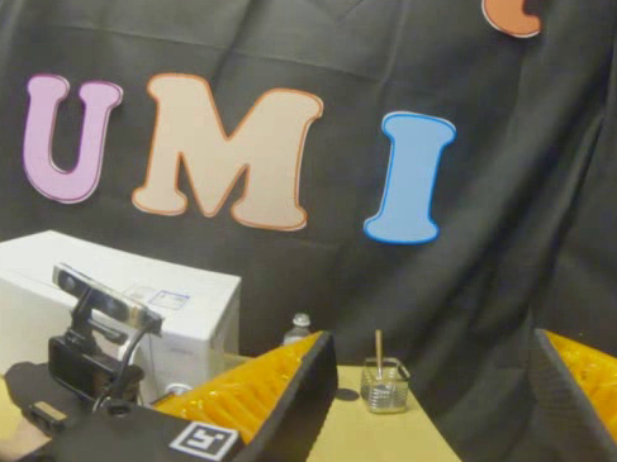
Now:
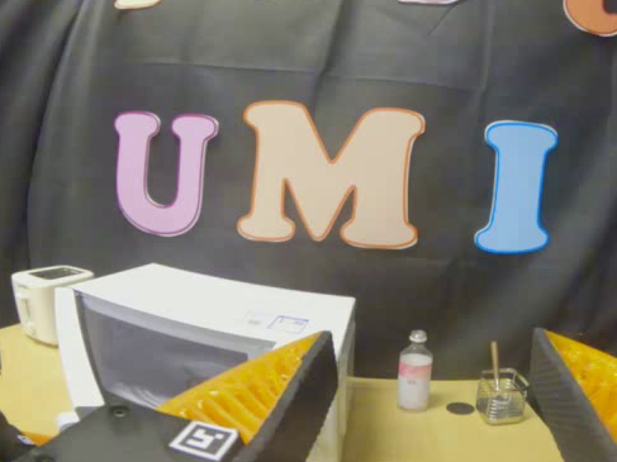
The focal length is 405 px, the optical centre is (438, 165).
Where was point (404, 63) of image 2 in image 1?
[311, 46]
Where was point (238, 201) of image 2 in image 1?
[135, 172]
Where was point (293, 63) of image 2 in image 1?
[202, 37]
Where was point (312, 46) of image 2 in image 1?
[224, 21]
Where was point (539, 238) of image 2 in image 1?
[428, 231]
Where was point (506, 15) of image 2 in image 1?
[422, 7]
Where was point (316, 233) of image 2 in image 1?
[207, 209]
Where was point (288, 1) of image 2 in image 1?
out of view
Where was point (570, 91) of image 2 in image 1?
[475, 88]
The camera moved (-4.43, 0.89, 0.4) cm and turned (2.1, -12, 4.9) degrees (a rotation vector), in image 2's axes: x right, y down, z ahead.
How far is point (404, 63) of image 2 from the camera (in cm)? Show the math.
Same point in image 1: (311, 46)
Lens distortion: too large to triangulate
Estimated depth ≈ 81.1 cm
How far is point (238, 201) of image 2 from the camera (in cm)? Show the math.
Same point in image 1: (135, 172)
Lens distortion: too large to triangulate
Estimated depth ≈ 74.1 cm
